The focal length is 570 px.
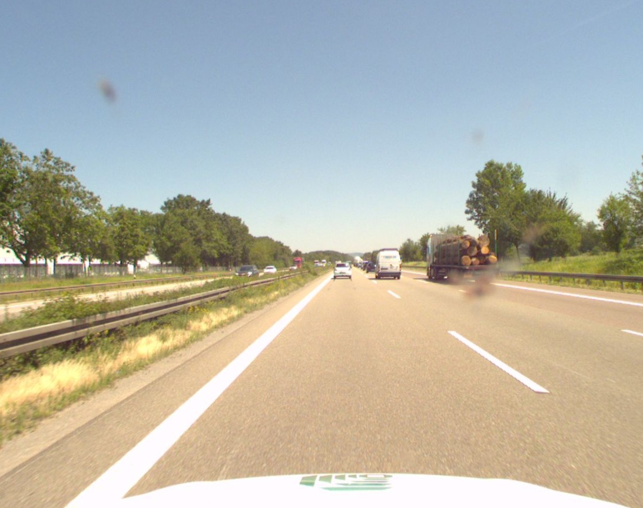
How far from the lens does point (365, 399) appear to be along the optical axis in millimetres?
6295

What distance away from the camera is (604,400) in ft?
19.8

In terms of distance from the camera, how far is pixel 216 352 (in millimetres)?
9873

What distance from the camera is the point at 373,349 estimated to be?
9.99 meters

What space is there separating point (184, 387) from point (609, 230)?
43288mm

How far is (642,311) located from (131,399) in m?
15.1

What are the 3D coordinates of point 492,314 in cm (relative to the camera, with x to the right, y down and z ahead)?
(485, 169, 1588)

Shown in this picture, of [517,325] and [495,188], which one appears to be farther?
[495,188]

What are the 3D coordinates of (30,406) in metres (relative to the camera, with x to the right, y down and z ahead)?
(-2.96, 1.54, 5.93)

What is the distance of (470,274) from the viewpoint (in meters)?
35.3

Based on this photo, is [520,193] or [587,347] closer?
[587,347]

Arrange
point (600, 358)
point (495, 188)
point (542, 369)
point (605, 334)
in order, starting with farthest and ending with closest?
point (495, 188) > point (605, 334) > point (600, 358) > point (542, 369)

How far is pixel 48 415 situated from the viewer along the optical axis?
597 centimetres

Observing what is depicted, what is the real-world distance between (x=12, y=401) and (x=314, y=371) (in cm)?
371

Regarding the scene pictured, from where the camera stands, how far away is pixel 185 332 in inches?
497

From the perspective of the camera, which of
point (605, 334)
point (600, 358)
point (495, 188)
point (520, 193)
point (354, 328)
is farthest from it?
point (495, 188)

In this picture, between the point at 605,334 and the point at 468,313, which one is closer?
the point at 605,334

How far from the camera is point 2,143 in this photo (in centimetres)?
7006

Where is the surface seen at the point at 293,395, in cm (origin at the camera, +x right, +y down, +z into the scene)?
(-31, 161, 658)

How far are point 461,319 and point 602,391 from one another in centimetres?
836

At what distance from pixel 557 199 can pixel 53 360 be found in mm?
58198

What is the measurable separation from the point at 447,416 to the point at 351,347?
16.0 feet

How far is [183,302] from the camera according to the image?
14.9 metres
